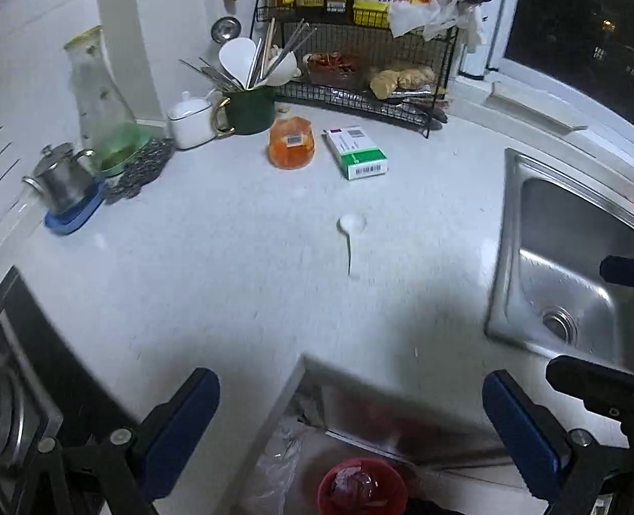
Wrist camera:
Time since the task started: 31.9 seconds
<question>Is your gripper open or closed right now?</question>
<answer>My gripper is open.</answer>
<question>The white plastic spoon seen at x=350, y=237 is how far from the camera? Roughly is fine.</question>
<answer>Approximately 0.34 m.</answer>
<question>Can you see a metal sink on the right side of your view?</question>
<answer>Yes, I can.</answer>
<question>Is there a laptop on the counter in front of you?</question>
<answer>No, there isn't.</answer>
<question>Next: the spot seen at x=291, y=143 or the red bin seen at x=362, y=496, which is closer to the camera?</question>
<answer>The spot seen at x=291, y=143.</answer>
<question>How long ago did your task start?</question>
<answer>31.9 seconds ago</answer>
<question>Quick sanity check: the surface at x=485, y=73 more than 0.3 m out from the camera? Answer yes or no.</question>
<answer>Yes.</answer>
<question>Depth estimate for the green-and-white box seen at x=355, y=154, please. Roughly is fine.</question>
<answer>Approximately 0.40 m.</answer>
